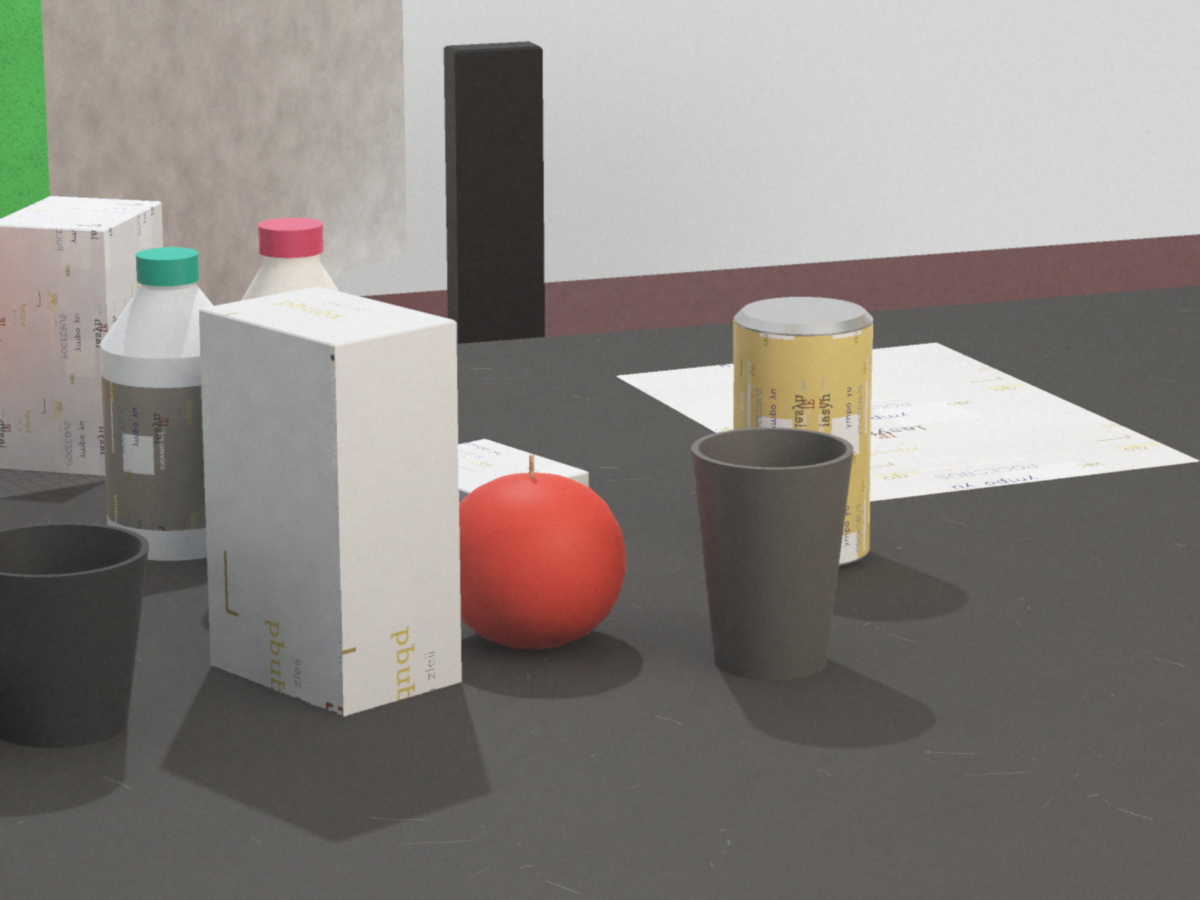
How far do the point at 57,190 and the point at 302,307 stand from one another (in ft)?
14.902

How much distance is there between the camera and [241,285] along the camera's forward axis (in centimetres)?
652.6

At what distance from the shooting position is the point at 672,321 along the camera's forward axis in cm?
644.1

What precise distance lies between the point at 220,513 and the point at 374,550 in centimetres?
8.4

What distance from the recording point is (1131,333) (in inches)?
85.65

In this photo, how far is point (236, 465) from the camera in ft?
4.992

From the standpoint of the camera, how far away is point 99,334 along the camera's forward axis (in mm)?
1845

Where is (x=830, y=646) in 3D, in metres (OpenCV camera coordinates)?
(0.103, 0.088, 1.587)

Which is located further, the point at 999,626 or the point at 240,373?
the point at 999,626

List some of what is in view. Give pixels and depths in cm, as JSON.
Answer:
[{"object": "cup", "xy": [771, 545], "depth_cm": 151.9}]

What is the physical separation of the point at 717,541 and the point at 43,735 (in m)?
0.298

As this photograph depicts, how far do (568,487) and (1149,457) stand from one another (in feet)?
1.470

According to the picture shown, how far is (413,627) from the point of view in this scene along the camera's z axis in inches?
59.61

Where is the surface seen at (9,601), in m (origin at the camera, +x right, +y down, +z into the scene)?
(-0.238, 0.061, 1.437)

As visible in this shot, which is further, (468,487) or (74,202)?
(74,202)

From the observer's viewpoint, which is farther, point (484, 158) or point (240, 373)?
point (484, 158)

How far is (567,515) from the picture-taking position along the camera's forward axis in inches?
61.13

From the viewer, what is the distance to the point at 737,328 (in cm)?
168.2
